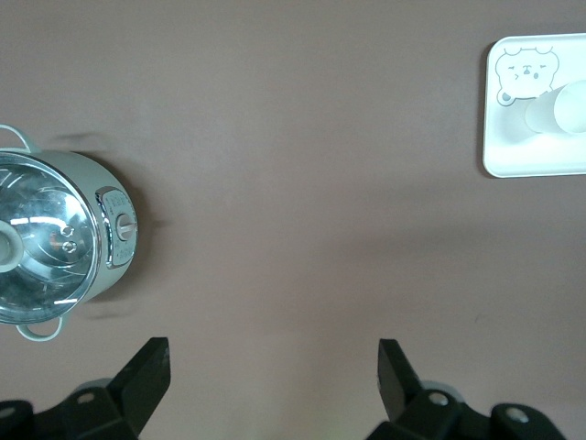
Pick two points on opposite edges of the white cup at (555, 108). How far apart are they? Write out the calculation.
Real size ≈ 6.1 cm
Endpoints: (555, 90), (555, 133)
Size in pixels = 133 - 90 = 43 px
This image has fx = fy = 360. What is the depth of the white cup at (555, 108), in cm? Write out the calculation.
Depth = focal length * real size / size in pixels = 360 * 6.1 / 43 = 51.1 cm
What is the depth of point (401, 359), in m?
0.130
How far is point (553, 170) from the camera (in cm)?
59.8
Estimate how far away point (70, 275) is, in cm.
56.1
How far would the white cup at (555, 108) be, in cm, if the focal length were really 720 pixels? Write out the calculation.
Depth = focal length * real size / size in pixels = 720 * 6.1 / 43 = 102.1 cm
